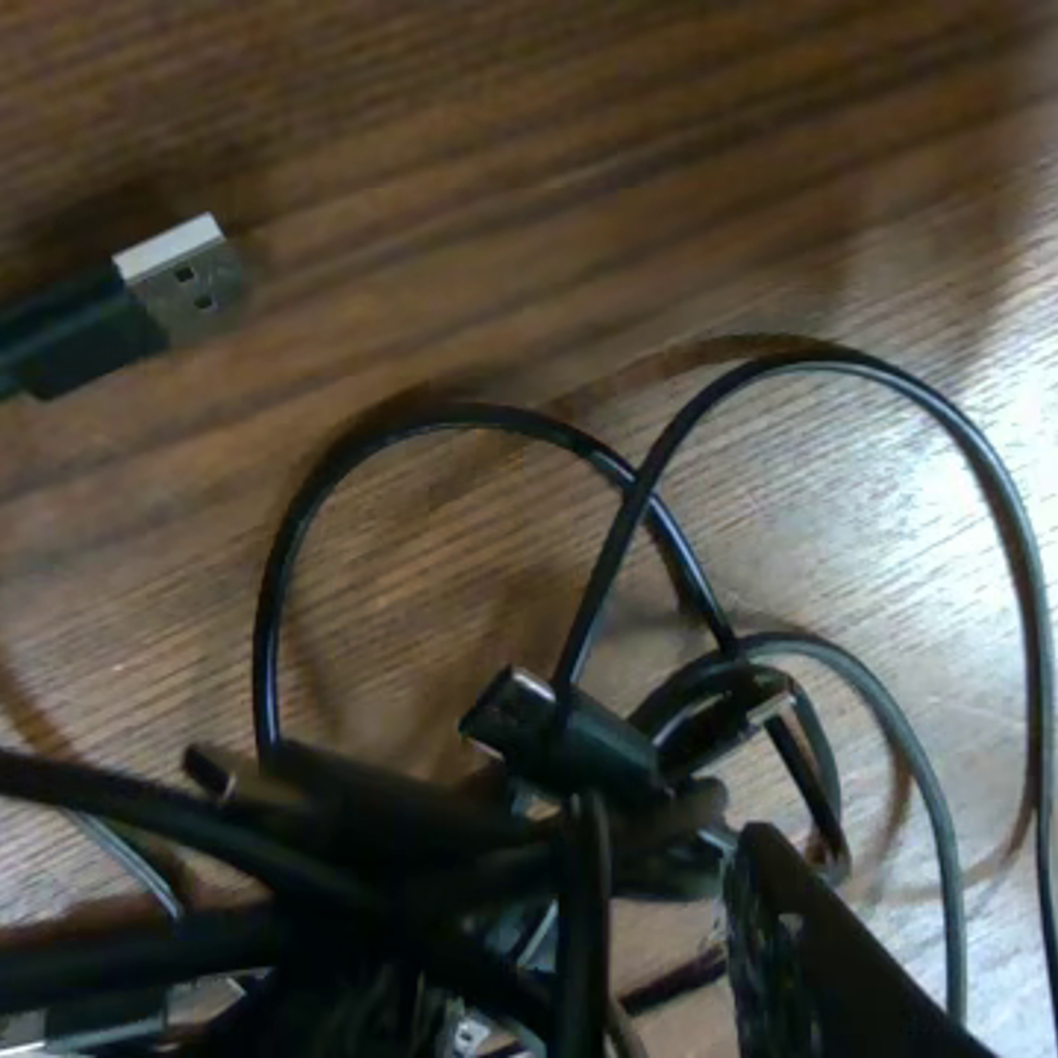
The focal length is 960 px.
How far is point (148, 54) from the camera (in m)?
0.11
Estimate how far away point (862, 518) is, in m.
0.17
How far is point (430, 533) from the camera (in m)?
0.14
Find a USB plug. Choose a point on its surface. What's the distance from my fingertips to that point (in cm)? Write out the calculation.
Where the fingertips would meet: pixel (609, 869), depth ≈ 9.5 cm
USB plug: pixel (163, 295), depth ≈ 11.3 cm
Ahead = object depth − fingertip depth = 11.3 − 9.5 = 1.8 cm
Right of the fingertips ≈ -5.3 cm
Down from the fingertips ≈ -6.2 cm
Distance = √(ahead² + right² + down²) = √(1.8² + (-5.3)² + (-6.2)²) = 8.4 cm
